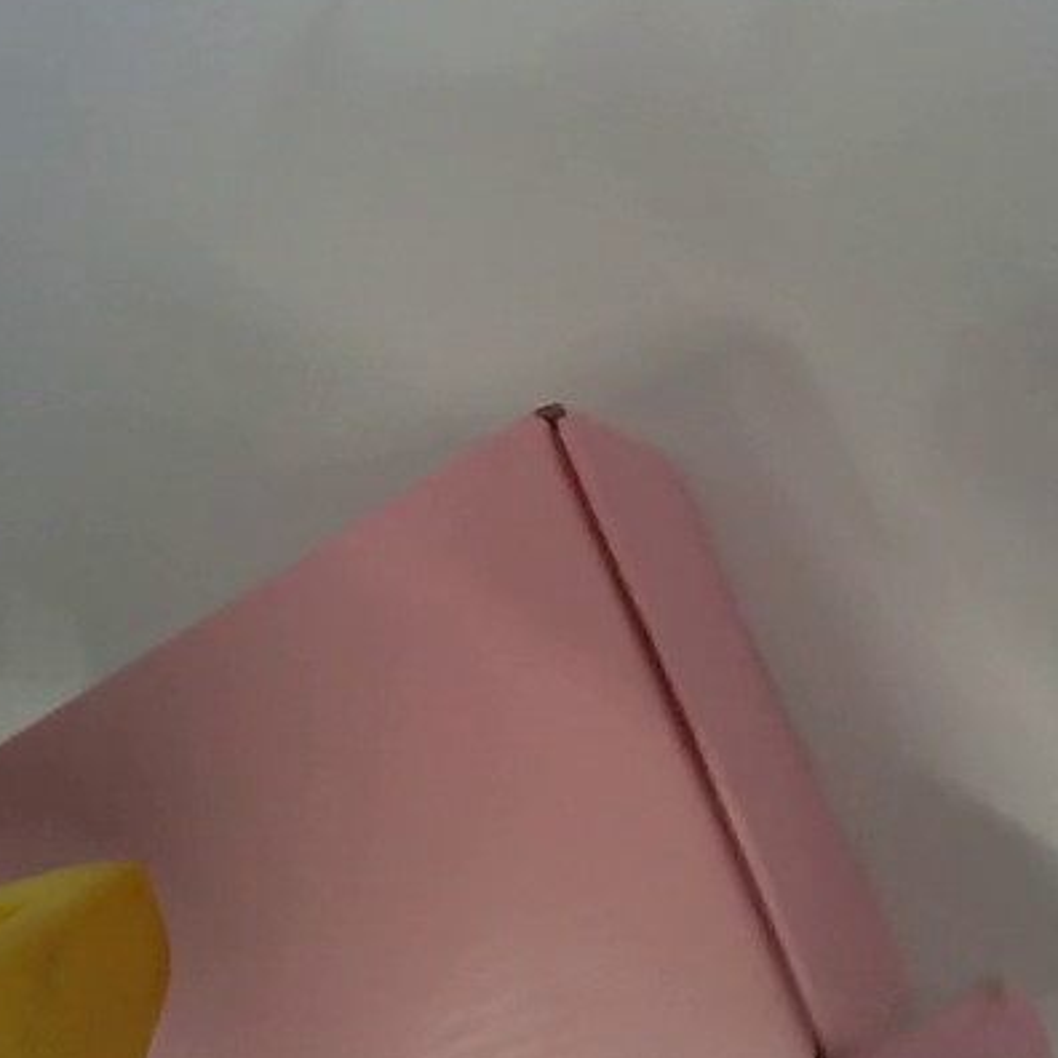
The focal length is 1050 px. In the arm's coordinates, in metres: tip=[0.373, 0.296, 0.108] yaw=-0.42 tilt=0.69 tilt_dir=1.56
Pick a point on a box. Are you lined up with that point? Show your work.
Box: at (447, 813)
Spot straight below the gripper: (860, 813)
Gap right in the picture ≈ -0.052 m
Gap up in the picture ≈ 0.003 m
Picture right, in the arm's axes = (cos(yaw), sin(yaw)) = (cos(-0.42), sin(-0.42)) = (0.913, -0.408)
Picture up, in the arm's axes = (-sin(yaw), cos(yaw)) = (0.408, 0.913)
Move = gap right · picture right + gap up · picture up = -0.052 · (0.913, -0.408) + 0.003 · (0.408, 0.913) = (-0.046, 0.024) m
Goal = tip + move = (0.373, 0.296) + (-0.046, 0.024) = (0.327, 0.320) m
Distance to move = √((-0.046)² + 0.024²) = 0.052 m
Lined up (within 0.02 m)? 0.052 ≥ 0.02, so no
